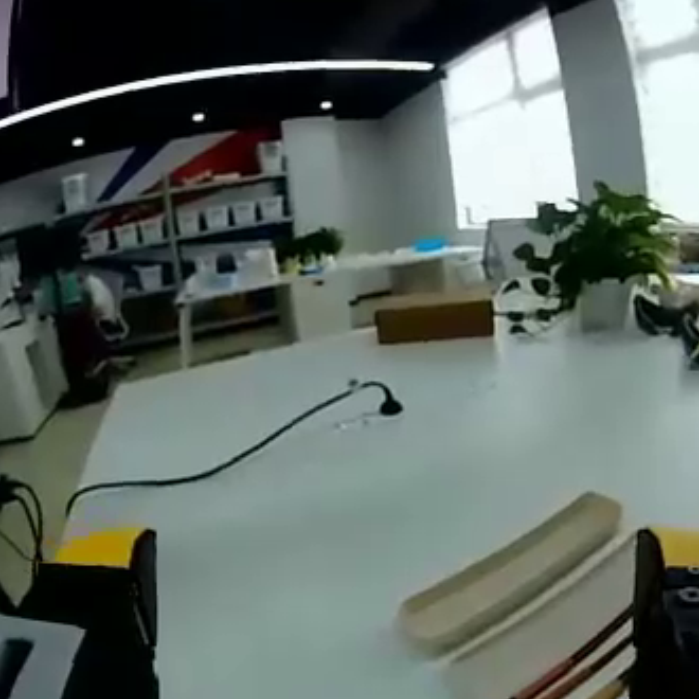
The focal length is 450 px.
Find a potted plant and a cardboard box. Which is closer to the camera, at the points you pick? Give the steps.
Potted plant: at (608, 244), depth ≈ 101.0 cm
Cardboard box: at (424, 314), depth ≈ 113.2 cm
Depths: 101.0 < 113.2
Answer: potted plant
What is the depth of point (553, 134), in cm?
335.9
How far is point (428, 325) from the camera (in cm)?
113.8
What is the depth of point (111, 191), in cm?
483.1
